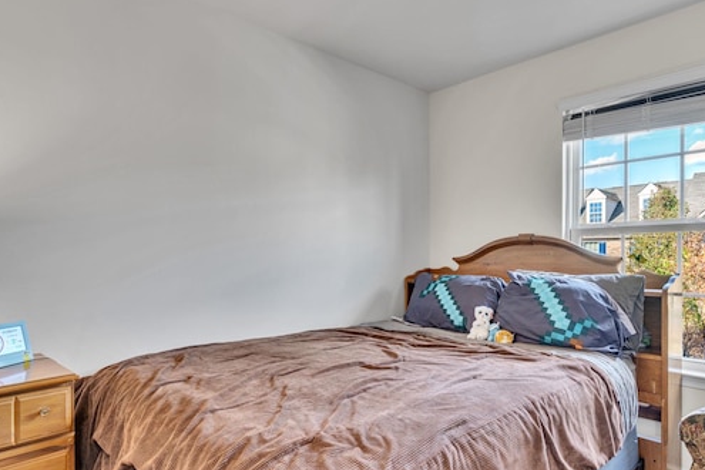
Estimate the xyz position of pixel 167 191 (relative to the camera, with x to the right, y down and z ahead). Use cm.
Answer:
(-90, -21, 223)

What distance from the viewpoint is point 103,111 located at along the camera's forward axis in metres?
2.05

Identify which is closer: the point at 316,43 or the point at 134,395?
the point at 134,395

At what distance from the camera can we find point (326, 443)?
0.99 m

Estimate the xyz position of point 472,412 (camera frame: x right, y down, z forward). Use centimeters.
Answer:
(33, 49, 119)

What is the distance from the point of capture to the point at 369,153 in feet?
10.4

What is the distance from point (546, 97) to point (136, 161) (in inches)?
96.1

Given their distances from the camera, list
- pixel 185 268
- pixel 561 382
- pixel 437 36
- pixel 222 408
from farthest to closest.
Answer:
pixel 437 36
pixel 185 268
pixel 561 382
pixel 222 408

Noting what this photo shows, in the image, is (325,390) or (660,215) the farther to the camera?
(660,215)

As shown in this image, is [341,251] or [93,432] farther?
[341,251]

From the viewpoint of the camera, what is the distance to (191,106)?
2329 mm

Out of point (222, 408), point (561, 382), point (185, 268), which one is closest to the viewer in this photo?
point (222, 408)

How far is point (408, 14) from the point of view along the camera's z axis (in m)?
2.47

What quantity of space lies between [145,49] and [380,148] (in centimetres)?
160

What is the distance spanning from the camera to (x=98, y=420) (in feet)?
5.03

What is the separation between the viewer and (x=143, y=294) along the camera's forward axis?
2.12 metres

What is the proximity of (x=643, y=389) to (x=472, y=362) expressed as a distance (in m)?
0.97

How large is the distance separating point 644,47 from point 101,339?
315 cm

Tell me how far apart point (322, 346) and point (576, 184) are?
6.26ft

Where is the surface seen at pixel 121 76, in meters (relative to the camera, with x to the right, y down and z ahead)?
(-1.05, -0.72, 2.11)

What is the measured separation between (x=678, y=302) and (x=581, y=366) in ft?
2.98

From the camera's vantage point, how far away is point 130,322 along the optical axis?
6.79ft

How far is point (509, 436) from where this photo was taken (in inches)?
46.5
